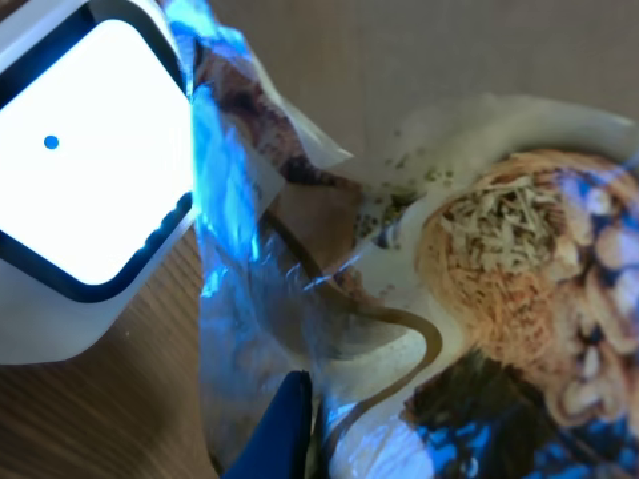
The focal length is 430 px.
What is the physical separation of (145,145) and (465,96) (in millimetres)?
142

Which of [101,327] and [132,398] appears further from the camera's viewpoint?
[132,398]

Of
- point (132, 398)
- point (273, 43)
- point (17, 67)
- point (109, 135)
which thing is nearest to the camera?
point (17, 67)

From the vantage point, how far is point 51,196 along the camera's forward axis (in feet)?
0.423

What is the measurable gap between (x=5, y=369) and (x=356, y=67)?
0.670 feet

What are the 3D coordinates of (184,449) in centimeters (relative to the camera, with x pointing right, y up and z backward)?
(-8.4, -13.0, -26.6)

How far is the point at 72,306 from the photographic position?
0.141 meters

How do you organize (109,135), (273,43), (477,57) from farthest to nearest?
(273,43)
(477,57)
(109,135)

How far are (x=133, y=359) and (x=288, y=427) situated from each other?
196 millimetres

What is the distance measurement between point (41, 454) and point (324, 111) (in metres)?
0.211

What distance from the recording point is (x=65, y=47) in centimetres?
12.4

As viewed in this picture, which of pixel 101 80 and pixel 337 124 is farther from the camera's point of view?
pixel 337 124

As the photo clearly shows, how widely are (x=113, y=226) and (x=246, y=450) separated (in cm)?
11.0

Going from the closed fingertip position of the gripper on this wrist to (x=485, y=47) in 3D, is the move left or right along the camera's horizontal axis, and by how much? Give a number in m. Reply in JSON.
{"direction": "right", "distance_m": 0.072}

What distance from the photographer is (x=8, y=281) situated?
12.7 centimetres

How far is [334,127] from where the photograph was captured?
0.234 metres

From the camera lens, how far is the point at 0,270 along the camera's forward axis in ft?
0.408

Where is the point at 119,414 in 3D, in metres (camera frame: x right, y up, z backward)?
(-0.106, -0.092, -0.226)

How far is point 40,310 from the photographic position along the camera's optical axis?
0.448ft

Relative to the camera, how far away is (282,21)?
204 millimetres

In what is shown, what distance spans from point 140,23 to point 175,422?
0.220m

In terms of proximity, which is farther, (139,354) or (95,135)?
(139,354)

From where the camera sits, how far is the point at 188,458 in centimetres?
26.9

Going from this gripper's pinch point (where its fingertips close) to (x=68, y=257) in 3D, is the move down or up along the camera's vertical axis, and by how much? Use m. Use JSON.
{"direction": "up", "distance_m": 0.029}

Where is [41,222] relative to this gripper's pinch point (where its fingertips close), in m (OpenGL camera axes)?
(-0.083, 0.039, -0.034)

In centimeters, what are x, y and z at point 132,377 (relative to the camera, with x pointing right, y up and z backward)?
(-10.2, -7.5, -23.5)

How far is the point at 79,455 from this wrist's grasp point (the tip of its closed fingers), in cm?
17.4
